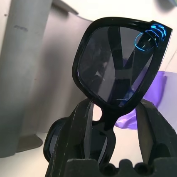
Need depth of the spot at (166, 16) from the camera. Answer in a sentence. The spot at (166, 16) sits about 34.6cm away.
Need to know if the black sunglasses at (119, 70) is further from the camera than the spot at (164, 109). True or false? false
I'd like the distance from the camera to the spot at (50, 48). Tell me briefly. Around 17.3cm.
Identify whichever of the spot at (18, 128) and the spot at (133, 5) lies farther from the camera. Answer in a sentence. That would be the spot at (133, 5).
